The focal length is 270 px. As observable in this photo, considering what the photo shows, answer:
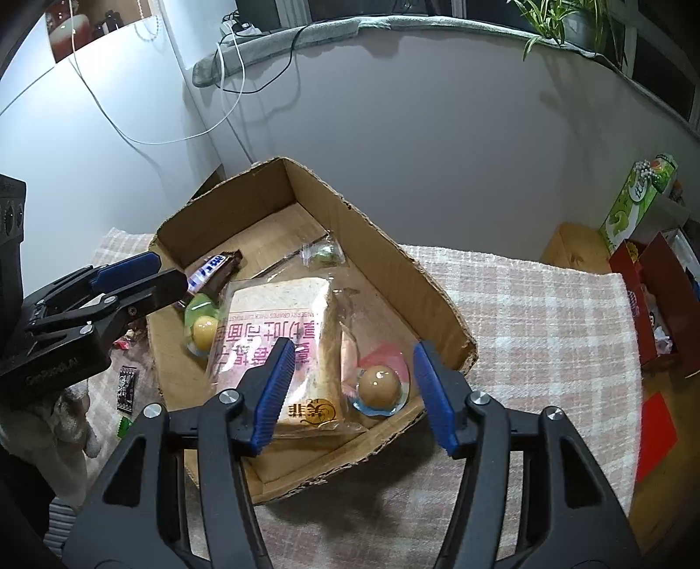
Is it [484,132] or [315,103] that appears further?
[315,103]

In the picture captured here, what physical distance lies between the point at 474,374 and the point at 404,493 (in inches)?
3.81

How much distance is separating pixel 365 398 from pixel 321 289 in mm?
79

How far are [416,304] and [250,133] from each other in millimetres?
641

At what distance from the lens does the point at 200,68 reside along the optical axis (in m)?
0.422

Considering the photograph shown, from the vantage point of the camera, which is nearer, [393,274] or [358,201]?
[393,274]

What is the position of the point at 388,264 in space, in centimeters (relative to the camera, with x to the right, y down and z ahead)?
(2.5, -0.8, 18.0)

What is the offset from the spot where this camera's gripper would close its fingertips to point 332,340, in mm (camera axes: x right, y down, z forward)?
(-13, 3, 35)

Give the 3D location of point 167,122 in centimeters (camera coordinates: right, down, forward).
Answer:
(-44.5, -37.2, 45.8)

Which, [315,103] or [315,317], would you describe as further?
[315,103]

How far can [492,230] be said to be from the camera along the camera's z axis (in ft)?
2.128

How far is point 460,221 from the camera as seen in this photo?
658 mm

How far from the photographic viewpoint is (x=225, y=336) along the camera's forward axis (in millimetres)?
162

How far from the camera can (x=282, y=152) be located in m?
0.623

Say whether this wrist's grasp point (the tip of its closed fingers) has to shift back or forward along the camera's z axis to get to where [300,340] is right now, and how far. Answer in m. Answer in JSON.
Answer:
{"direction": "forward", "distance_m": 0.028}

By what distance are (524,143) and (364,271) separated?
1.624 ft

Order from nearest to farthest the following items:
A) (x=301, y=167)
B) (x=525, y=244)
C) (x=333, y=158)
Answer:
(x=301, y=167) < (x=333, y=158) < (x=525, y=244)

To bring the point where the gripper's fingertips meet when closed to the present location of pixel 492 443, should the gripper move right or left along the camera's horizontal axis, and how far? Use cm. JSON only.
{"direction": "right", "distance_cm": 3.7}

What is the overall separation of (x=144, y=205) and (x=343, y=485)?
645mm

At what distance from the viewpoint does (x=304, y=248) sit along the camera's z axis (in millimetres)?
246

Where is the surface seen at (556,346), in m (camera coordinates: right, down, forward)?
(0.166, 0.056, 0.166)

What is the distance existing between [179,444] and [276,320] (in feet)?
0.359

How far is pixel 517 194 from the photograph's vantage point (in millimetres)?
537

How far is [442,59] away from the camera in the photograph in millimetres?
352

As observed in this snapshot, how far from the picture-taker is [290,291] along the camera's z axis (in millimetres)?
187

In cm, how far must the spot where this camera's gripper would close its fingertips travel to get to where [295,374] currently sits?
4.5

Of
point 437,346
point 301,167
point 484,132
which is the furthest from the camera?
point 484,132
